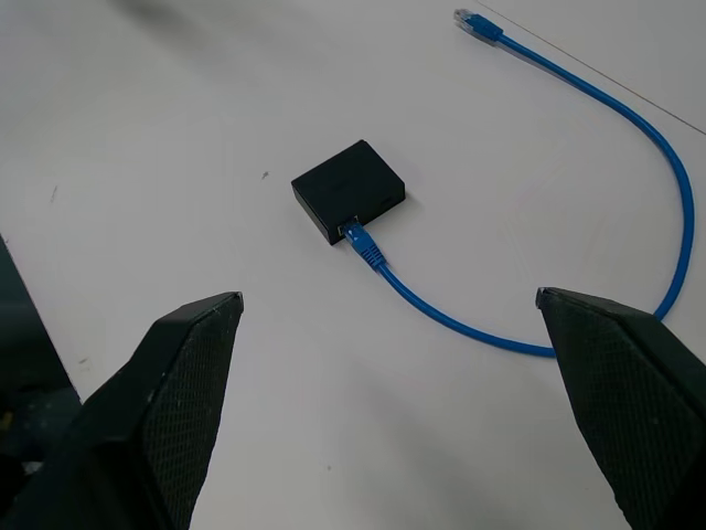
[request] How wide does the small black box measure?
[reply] 2.1 inches
